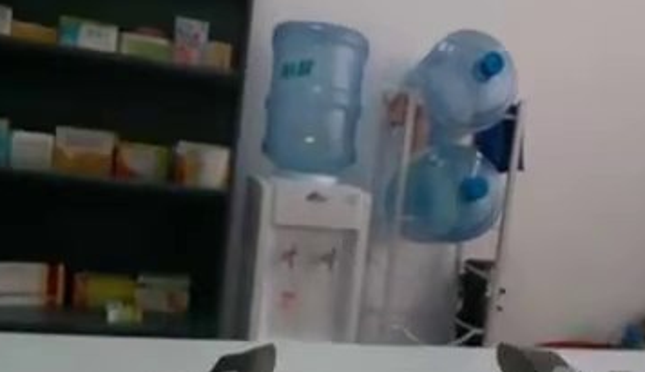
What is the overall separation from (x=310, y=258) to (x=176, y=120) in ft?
1.940

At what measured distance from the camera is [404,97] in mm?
1645

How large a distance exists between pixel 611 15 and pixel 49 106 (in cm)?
187.0

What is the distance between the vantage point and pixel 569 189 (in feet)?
7.000

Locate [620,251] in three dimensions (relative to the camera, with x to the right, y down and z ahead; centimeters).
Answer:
(115.7, 25.3, 221.5)

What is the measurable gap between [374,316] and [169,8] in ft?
3.703

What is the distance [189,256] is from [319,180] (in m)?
0.497

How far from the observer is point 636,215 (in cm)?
221.0

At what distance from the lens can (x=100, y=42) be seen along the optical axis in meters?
1.613

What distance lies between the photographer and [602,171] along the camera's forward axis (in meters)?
2.153

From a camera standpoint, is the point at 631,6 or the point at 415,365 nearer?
the point at 415,365

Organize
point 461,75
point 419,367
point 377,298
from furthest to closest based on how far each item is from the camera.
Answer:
point 377,298 > point 461,75 > point 419,367

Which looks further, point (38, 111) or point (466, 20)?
point (466, 20)

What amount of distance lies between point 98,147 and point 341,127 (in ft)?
2.184

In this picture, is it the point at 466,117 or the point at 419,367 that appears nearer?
the point at 419,367

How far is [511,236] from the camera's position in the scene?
6.909 ft

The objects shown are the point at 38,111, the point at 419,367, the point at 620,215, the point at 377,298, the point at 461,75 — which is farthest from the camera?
the point at 620,215

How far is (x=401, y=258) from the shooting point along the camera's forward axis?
2024 millimetres

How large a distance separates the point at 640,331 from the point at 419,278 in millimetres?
866

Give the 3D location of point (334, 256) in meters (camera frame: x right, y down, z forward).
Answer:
(0.034, 0.191, 1.592)

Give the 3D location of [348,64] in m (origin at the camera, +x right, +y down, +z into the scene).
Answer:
(0.072, -0.318, 1.592)

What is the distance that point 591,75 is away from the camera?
209.6 centimetres

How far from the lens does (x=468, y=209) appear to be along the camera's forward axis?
156.5 cm
